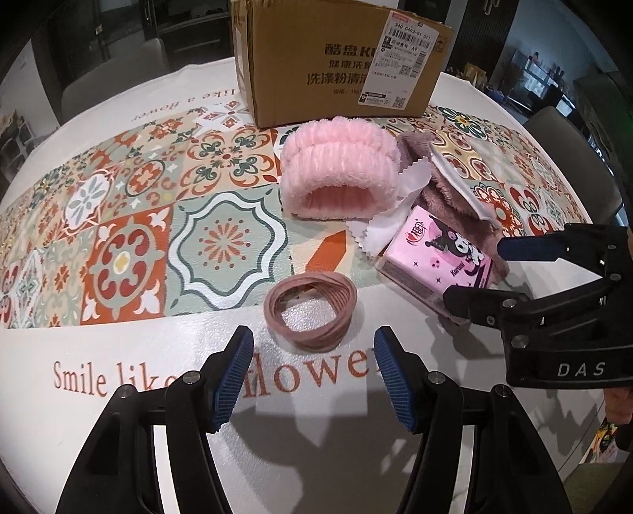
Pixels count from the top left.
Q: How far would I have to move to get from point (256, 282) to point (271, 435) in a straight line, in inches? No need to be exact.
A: 4 in
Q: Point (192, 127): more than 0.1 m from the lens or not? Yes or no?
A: Yes
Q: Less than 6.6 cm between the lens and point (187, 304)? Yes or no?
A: No
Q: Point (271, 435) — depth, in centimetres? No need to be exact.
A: 11 cm
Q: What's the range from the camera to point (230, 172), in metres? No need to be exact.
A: 0.19 m
